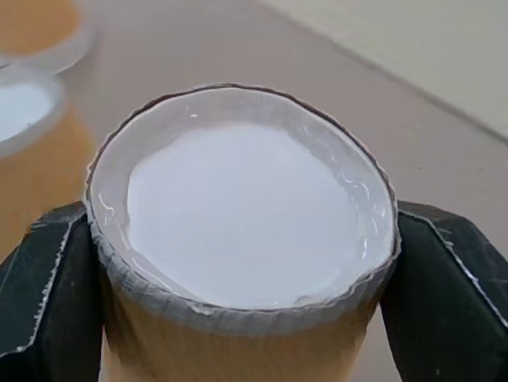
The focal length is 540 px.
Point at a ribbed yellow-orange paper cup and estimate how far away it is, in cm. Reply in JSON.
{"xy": [217, 328], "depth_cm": 7.7}
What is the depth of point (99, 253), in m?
0.087
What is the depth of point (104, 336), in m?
0.098
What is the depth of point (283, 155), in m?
0.102
